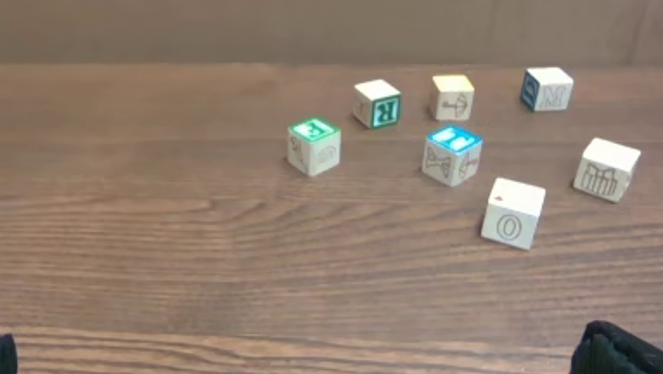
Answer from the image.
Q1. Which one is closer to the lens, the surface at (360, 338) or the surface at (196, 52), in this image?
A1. surface at (360, 338)

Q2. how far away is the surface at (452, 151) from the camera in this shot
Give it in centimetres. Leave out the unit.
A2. 40.8

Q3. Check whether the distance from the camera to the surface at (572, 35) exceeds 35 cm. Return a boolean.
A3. true

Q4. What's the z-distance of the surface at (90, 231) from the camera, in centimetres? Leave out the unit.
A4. 36.6

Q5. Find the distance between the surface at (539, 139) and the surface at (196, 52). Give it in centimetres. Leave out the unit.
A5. 37.4

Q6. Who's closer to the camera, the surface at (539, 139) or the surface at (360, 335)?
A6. surface at (360, 335)

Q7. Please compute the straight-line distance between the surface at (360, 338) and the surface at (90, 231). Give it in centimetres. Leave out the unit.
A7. 19.3

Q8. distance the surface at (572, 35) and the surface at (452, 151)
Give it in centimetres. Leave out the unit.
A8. 28.5

